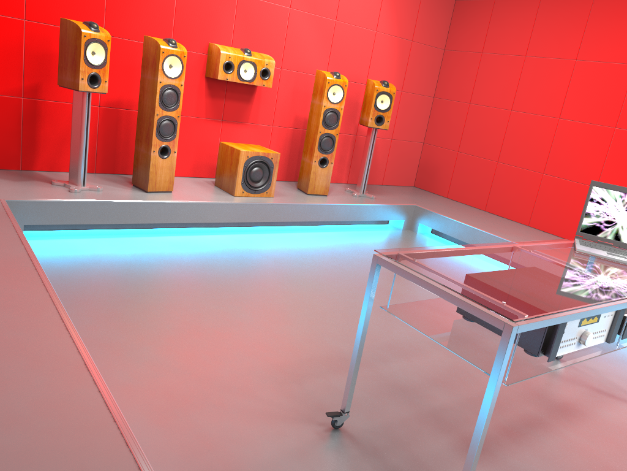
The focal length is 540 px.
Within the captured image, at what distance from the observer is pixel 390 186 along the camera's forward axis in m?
5.91

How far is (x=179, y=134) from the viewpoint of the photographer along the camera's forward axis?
14.4 feet

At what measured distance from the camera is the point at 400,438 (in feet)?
6.55

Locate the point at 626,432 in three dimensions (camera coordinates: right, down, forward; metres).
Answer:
(1.33, 0.84, 2.31)

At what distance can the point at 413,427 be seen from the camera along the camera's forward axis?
207cm

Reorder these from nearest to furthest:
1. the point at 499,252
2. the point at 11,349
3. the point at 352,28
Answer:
the point at 11,349
the point at 499,252
the point at 352,28

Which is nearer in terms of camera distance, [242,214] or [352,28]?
[242,214]

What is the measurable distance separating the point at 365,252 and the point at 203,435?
2586 mm

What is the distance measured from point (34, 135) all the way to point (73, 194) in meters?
0.68

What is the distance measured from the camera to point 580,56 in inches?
183

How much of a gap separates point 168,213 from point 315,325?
58.3 inches

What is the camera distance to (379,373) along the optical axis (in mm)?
2430

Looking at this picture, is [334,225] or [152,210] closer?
[152,210]

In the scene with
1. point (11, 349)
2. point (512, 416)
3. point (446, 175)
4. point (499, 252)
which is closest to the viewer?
point (11, 349)

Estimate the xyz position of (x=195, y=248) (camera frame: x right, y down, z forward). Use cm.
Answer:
(-79, 9, 362)

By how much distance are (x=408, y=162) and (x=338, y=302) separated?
10.7 ft

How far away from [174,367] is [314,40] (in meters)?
3.54

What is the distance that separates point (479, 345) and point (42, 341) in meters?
1.40

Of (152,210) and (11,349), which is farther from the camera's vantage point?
(152,210)

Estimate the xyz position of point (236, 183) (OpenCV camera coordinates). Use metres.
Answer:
(-0.59, -0.40, 4.14)

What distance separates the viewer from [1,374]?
1.54 m

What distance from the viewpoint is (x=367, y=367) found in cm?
246

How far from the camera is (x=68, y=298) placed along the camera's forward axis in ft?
8.55
